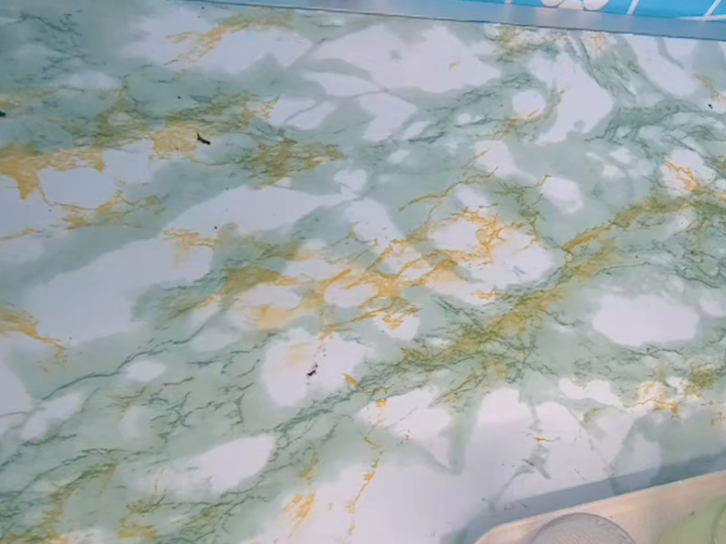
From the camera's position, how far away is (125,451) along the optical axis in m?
0.354

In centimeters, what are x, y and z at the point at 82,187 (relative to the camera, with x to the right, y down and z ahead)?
(-15.3, -4.3, 41.4)

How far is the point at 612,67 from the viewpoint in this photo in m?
0.501

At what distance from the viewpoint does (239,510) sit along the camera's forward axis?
0.344 m

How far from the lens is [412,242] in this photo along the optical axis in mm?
418

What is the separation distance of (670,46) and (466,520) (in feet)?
1.370

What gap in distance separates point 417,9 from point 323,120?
0.129 m

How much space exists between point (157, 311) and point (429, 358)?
0.154m

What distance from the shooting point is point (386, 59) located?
477 mm

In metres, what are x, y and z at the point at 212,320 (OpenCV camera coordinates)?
(-0.080, 0.027, 0.386)

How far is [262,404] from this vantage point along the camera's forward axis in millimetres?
368

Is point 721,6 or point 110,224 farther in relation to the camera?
point 721,6

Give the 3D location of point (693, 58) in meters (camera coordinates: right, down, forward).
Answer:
(0.289, -0.178, 0.517)

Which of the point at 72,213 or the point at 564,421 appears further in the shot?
the point at 72,213

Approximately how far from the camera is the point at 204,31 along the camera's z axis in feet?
1.537

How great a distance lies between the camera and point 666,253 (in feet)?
1.417

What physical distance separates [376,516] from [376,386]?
71 millimetres

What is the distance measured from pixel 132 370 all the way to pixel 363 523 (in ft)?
0.479

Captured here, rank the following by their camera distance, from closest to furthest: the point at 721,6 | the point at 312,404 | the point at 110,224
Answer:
the point at 312,404, the point at 110,224, the point at 721,6

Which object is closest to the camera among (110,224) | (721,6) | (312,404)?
(312,404)

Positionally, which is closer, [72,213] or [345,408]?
[345,408]

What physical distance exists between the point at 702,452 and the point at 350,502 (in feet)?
0.760

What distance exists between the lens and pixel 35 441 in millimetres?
354
